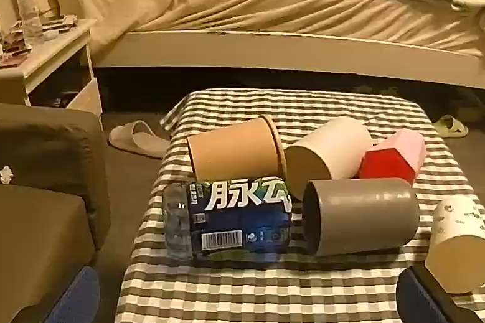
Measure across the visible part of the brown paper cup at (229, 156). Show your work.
True span ≈ 8.8 cm
Opposite edges: (192, 165), (281, 144)
Span in the image = √((281 - 192)² + (165 - 144)²) = 91 px
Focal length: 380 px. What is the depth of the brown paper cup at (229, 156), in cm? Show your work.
Distance = focal length · true span / span in the image = 380 · 8.8 / 91 = 36.7 cm
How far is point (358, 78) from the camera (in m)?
1.520
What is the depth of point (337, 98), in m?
0.614
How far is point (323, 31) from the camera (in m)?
1.289
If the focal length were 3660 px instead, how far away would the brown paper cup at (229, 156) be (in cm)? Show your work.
Distance = focal length · true span / span in the image = 3660 · 8.8 / 91 = 353.9 cm
